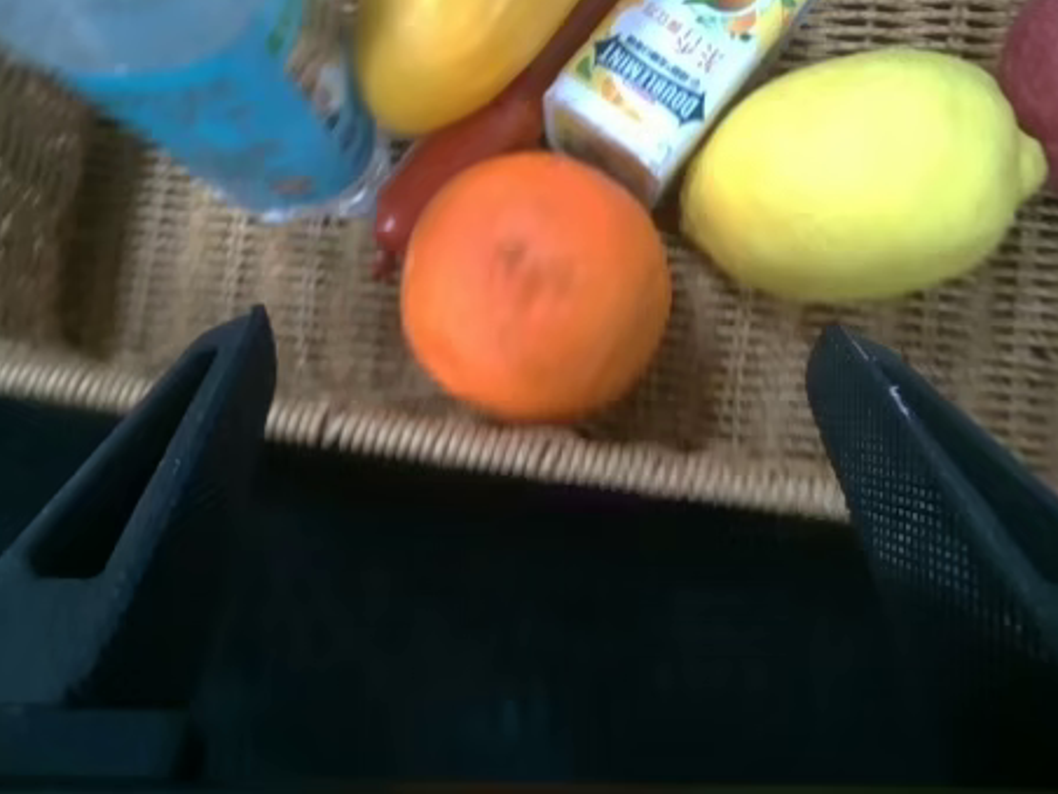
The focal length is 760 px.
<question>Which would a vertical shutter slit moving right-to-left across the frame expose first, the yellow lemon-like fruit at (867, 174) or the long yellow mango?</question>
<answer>The yellow lemon-like fruit</answer>
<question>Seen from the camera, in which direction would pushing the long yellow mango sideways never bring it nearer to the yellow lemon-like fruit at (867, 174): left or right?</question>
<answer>Left</answer>
